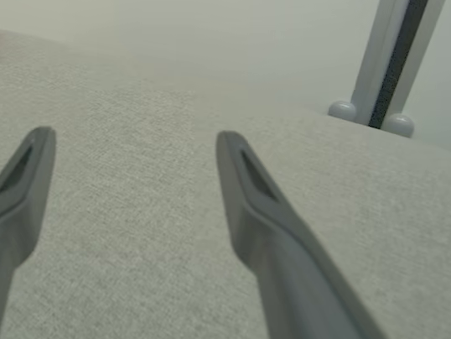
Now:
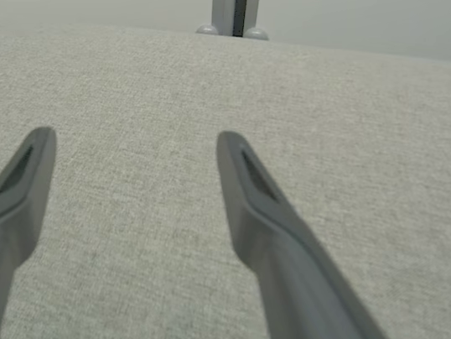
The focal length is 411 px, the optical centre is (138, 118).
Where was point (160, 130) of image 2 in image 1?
[360, 258]
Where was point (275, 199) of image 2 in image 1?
on the gripper
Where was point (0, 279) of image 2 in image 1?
on the gripper
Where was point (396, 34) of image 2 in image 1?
out of view
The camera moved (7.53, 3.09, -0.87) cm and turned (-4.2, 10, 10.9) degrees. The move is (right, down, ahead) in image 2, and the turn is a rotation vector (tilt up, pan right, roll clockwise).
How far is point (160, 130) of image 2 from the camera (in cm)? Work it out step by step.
Same point in image 1: (360, 258)
Lens distortion: small
Without the rotation = (360, 258) rotated by (4.2, -10, -10.9) degrees = (289, 182)
Shift in x = 289 - 160 = 129 px
Pixels from centre = 289 - 138 = 151 px
Depth = (focal length * move right - pixels from centre * move ahead) / shift = (411 * 7.53 - 151 * (-0.87)) / 129 = (3094.83 - (-131.37)) / 129 = 3226.2 / 129 = 25.0 cm
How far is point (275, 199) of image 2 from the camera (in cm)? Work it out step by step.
Same point in image 1: it moves with the camera, so can't triangulate
Estimated depth ~ 8.5 cm
